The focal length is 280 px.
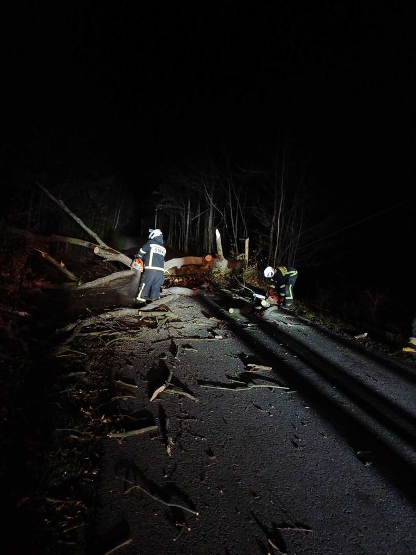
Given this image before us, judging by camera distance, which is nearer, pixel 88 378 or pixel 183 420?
pixel 183 420

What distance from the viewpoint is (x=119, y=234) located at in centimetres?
3972

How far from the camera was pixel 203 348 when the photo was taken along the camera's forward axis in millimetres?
4637

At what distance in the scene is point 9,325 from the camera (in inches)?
164

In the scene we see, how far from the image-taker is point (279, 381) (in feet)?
12.4

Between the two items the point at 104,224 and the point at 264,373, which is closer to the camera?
the point at 264,373

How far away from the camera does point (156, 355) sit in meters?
4.25

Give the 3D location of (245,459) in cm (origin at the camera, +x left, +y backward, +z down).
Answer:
(-34, -245, 161)

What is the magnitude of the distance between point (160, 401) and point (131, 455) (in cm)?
79

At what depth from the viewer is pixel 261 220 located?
607 inches

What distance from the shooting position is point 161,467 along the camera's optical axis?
2.28m

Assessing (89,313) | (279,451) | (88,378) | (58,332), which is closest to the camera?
(279,451)

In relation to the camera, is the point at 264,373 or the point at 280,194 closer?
the point at 264,373

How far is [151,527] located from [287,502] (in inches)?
39.6

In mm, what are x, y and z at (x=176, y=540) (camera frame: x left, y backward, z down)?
(198, -1759, 1680)

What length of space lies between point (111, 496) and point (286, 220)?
15.0 metres

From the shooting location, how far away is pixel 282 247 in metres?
14.9

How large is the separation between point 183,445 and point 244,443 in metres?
0.58

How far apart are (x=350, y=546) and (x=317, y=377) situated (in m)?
2.27

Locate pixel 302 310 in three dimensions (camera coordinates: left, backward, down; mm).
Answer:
(-2649, -7738, 933)

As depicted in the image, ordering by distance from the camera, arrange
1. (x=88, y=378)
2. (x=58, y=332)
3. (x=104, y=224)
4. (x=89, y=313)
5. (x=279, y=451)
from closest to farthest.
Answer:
(x=279, y=451) → (x=88, y=378) → (x=58, y=332) → (x=89, y=313) → (x=104, y=224)

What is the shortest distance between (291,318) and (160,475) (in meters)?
5.34

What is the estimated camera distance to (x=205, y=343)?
16.0 ft
